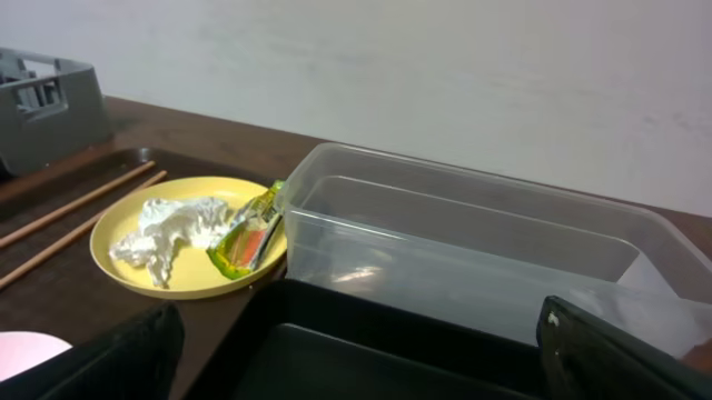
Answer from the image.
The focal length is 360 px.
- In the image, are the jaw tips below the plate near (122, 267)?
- Yes
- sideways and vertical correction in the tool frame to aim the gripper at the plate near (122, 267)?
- Left: 20.4 centimeters, down: 11.5 centimeters
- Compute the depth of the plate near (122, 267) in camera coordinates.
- 31.5 centimeters
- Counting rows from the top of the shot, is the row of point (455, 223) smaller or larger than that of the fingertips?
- Smaller
